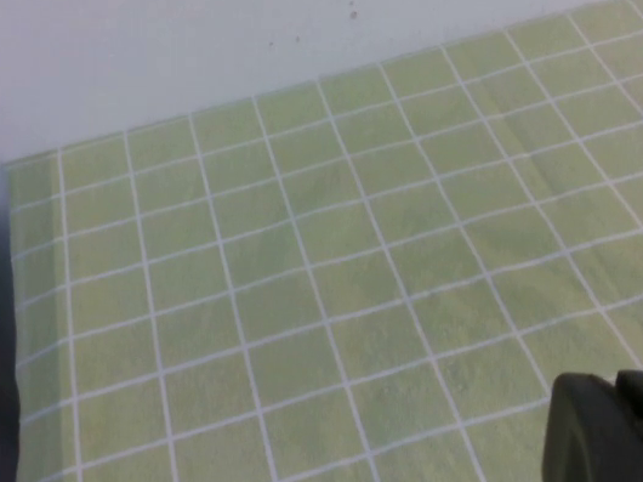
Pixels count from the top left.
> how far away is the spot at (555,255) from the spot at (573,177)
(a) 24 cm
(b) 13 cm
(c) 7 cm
c
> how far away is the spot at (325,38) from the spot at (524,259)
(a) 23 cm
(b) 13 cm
a
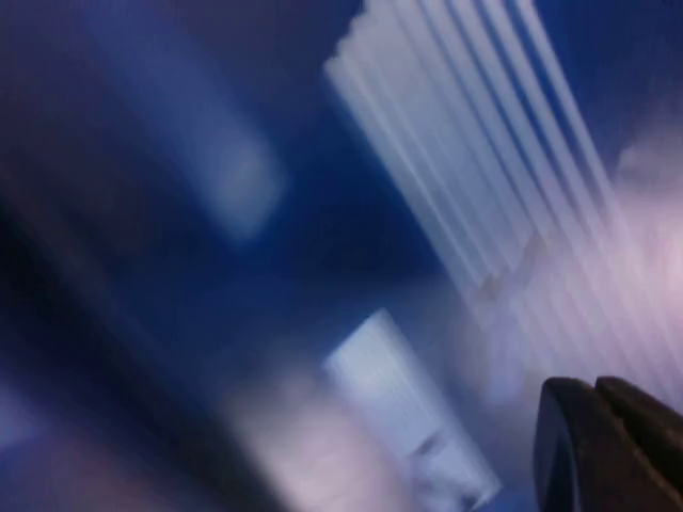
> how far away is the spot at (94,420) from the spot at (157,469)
2 cm
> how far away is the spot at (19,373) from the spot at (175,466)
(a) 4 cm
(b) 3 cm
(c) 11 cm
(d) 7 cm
a
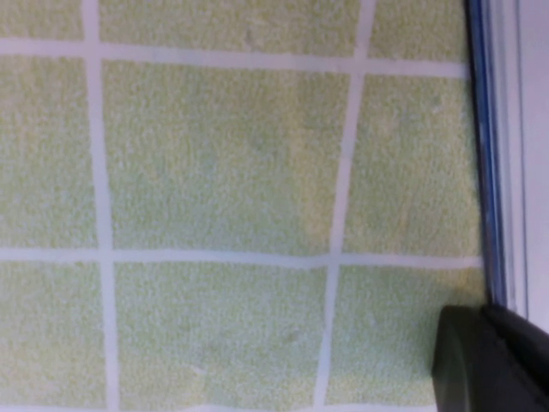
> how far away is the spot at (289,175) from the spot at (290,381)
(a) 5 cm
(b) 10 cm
a
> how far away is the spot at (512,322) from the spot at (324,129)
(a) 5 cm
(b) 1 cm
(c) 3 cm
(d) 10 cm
a
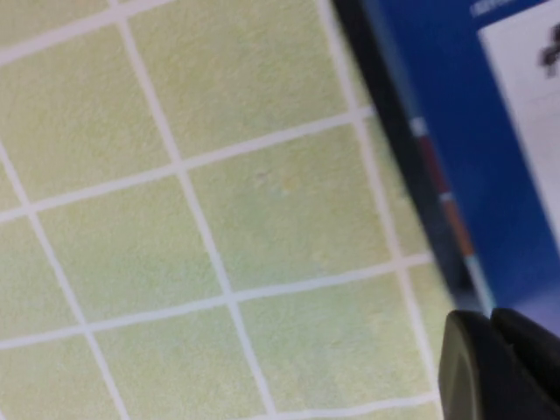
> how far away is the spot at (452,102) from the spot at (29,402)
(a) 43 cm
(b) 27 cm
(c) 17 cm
c
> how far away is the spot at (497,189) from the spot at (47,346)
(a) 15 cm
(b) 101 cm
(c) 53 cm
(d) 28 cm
a
